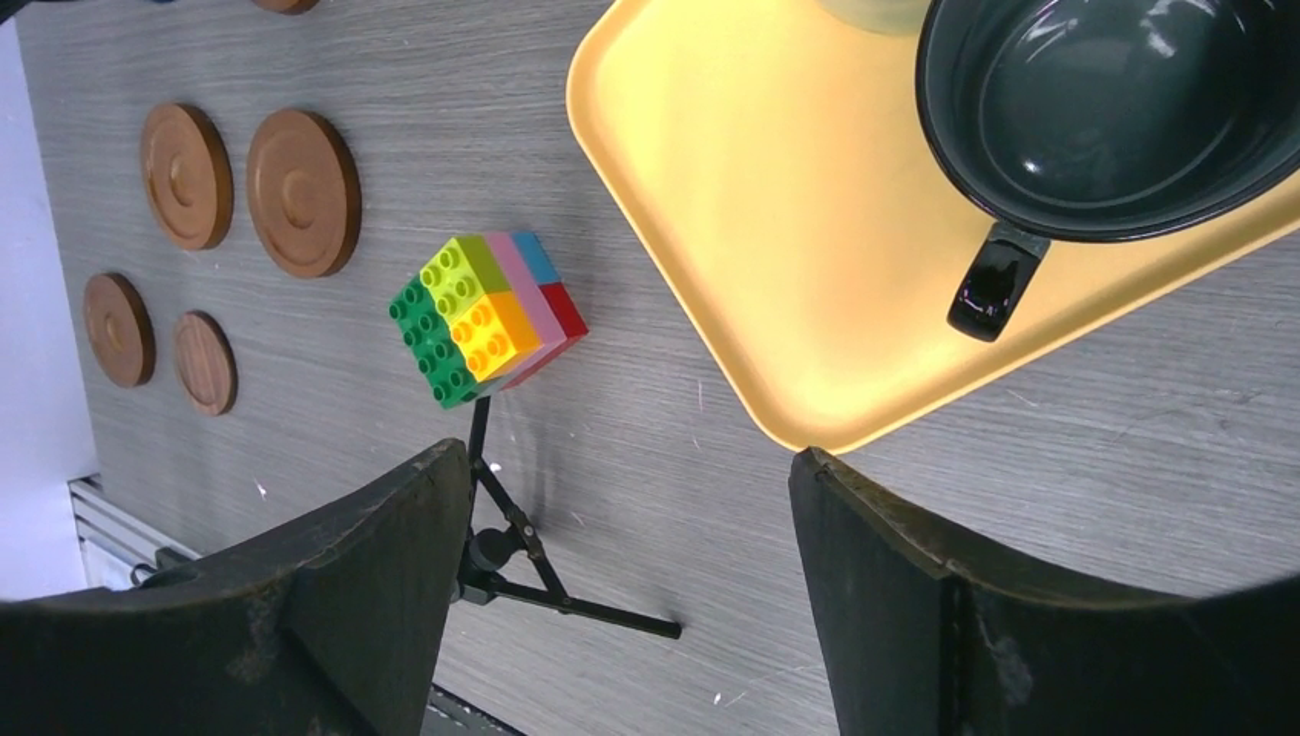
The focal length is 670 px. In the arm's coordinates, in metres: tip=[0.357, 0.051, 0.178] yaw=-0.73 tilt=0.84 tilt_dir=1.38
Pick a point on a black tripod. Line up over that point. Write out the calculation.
Black tripod: at (494, 545)
Where the gripper would land: (820, 357)
Offset right in the picture ≈ -0.152 m
Offset up in the picture ≈ -0.103 m
Picture right, in the arm's axes = (cos(yaw), sin(yaw)) = (cos(-0.73), sin(-0.73)) = (0.745, -0.667)
Picture up, in the arm's axes = (-sin(yaw), cos(yaw)) = (0.667, 0.745)
Move = offset right · picture right + offset up · picture up = -0.152 · (0.745, -0.667) + (-0.103) · (0.667, 0.745) = (-0.182, 0.025) m
Target = tip + move = (0.357, 0.051) + (-0.182, 0.025) = (0.175, 0.076) m
Length of the move = √((-0.182)² + 0.025²) = 0.184 m
Lined up to begin with (within 0.02 m)? 0.184 ≥ 0.02, so no
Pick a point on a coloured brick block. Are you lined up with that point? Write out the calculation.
Coloured brick block: at (462, 275)
Where the gripper would land: (820, 357)
Offset right in the picture ≈ -0.155 m
Offset up in the picture ≈ 0.036 m
Picture right, in the arm's axes = (cos(yaw), sin(yaw)) = (cos(-0.73), sin(-0.73)) = (0.745, -0.667)
Picture up, in the arm's axes = (-sin(yaw), cos(yaw)) = (0.667, 0.745)
Move = offset right · picture right + offset up · picture up = -0.155 · (0.745, -0.667) + 0.036 · (0.667, 0.745) = (-0.091, 0.130) m
Target = tip + move = (0.357, 0.051) + (-0.091, 0.130) = (0.266, 0.181) m
Length of the move = √((-0.091)² + 0.130²) = 0.159 m
Lined up (within 0.02 m)? 0.159 ≥ 0.02, so no
